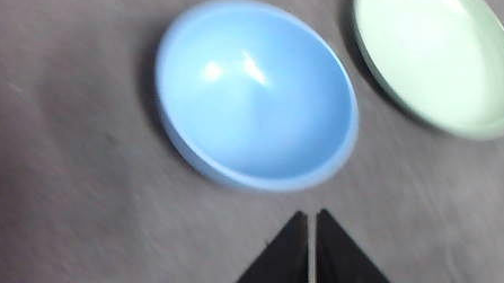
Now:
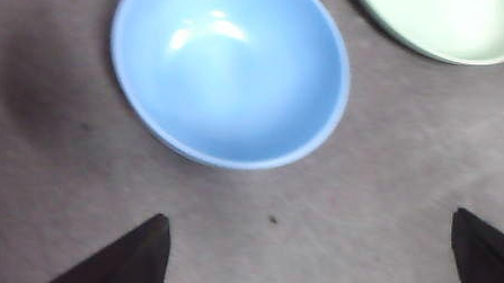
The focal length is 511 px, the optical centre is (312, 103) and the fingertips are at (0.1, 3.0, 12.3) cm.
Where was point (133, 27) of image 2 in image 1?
[176, 56]
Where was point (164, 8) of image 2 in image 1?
[202, 46]
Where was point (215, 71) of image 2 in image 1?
[238, 105]
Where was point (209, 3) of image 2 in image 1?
[240, 49]
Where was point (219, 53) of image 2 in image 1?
[243, 92]
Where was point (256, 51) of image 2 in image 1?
[275, 94]
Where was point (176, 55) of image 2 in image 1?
[208, 87]
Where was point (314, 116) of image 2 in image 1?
[322, 152]
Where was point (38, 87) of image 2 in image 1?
[75, 99]
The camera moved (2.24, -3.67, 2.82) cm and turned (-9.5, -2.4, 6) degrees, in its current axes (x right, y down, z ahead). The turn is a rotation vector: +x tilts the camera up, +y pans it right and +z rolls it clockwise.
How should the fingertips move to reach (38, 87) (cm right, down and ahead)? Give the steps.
Same point in image 1: (75, 99)
Lens distortion: small
Corrected for the turn = (75, 99) rotated by (9.5, 2.4, -6) degrees = (95, 38)
Shift in x = 95 - 38 = 57 px
Pixels from centre = 95 - 312 = -217 px
Depth = (focal length * move right - pixels from centre * move ahead) / shift = (511 * 2.24 - (-217) * 2.82) / 57 = (1144.64 - (-611.94)) / 57 = 1756.58 / 57 = 30.8 cm
Right of the camera: about -16.4 cm
Down from the camera: about -0.9 cm
From the fingertips = (right, down, depth) - fingertips = (-16.4, -0.9, 30.8) - (0.1, 3.0, 12.3) = (-16.5, -3.9, 18.5) cm
Between the fingers? no
